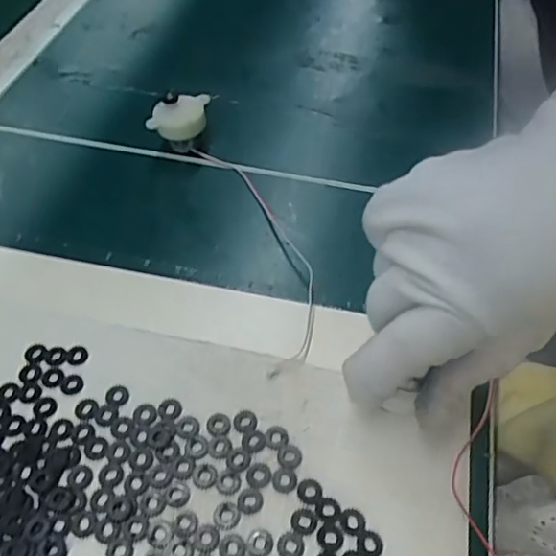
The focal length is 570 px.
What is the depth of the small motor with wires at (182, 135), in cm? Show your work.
Opposite edges: (167, 92), (303, 363)
True size ≈ 17.2 cm
Size in pixels = √((303 − 167)² + (363 − 92)²) = 303 px
Distance from the camera = focal length × true size ÷ size in pixels = 570 × 17.2 ÷ 303 = 32.4 cm
